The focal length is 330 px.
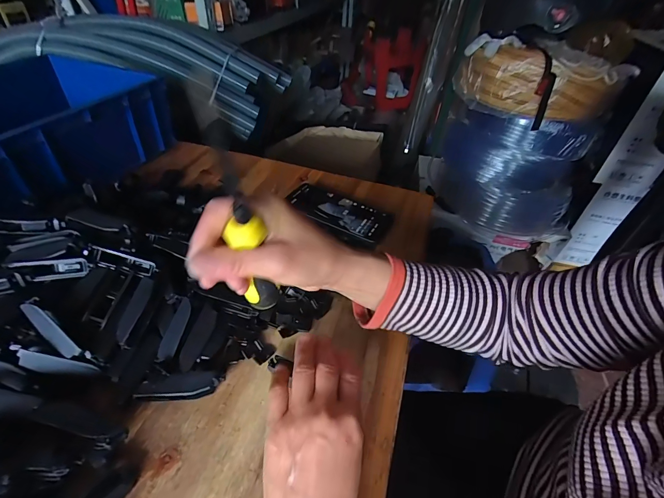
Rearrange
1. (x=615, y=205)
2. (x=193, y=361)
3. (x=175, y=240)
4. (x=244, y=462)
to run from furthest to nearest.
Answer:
1. (x=615, y=205)
2. (x=175, y=240)
3. (x=193, y=361)
4. (x=244, y=462)

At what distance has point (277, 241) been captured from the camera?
230 millimetres

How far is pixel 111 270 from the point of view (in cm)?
34.0

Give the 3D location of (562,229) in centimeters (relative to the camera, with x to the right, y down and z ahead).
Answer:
(63.5, -5.3, 91.0)

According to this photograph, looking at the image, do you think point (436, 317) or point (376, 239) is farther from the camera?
point (376, 239)

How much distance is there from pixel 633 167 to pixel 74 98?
1269mm

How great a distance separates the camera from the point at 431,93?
1.137 meters

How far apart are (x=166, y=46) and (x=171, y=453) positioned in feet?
2.949

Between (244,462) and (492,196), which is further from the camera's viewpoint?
(492,196)

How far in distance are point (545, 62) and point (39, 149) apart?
90.7cm

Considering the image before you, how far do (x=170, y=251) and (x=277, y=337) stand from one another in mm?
155

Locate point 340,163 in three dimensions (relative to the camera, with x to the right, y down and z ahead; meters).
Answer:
(0.030, -0.299, 1.152)

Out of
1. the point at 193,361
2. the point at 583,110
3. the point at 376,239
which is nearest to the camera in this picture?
the point at 193,361

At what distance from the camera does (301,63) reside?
1838 millimetres

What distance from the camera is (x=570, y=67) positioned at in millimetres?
687

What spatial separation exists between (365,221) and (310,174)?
0.590 feet

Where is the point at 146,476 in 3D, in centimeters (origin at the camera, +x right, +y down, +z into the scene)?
(-14.4, 17.7, 25.7)

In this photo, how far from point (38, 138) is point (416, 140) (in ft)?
3.617

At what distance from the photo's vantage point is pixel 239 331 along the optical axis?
1.139 ft

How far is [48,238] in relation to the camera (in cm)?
34.7

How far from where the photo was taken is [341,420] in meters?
0.224

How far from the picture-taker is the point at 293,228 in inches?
9.34

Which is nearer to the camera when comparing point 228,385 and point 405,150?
point 228,385
